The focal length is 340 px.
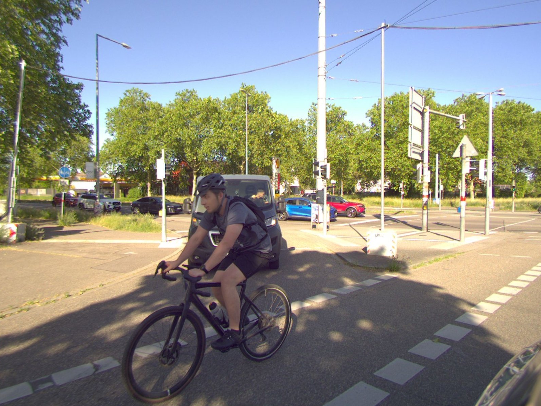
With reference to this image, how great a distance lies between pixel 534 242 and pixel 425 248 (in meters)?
4.70

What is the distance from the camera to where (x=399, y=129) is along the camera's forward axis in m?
67.3

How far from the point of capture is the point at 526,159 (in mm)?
65819

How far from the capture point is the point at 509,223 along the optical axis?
64.1 feet

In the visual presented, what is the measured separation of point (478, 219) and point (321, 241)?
607 inches

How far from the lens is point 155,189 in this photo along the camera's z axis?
76162mm

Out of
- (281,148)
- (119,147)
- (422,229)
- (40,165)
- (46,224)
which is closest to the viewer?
(422,229)

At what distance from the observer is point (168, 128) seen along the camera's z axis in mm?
46475

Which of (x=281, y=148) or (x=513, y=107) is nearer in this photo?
(x=281, y=148)

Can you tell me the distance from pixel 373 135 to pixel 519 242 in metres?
55.9

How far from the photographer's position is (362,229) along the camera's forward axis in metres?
16.5

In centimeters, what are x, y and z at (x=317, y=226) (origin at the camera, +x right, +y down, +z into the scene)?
(233, 115, 1715)

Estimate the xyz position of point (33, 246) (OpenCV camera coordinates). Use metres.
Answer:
(-7.24, 1.27, 9.78)

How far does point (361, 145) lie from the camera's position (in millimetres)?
62807

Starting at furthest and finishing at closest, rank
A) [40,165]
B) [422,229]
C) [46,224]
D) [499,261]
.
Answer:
[40,165]
[46,224]
[422,229]
[499,261]

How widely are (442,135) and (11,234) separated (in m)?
54.8

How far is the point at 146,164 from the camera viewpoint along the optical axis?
5666 cm

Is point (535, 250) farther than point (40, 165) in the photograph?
No

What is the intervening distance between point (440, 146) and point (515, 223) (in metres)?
35.8

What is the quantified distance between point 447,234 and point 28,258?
47.6 feet

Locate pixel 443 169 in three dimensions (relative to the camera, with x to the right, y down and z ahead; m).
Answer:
(25.78, -4.90, 52.39)

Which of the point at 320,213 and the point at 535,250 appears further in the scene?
the point at 320,213

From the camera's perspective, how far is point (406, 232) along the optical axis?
1498 centimetres
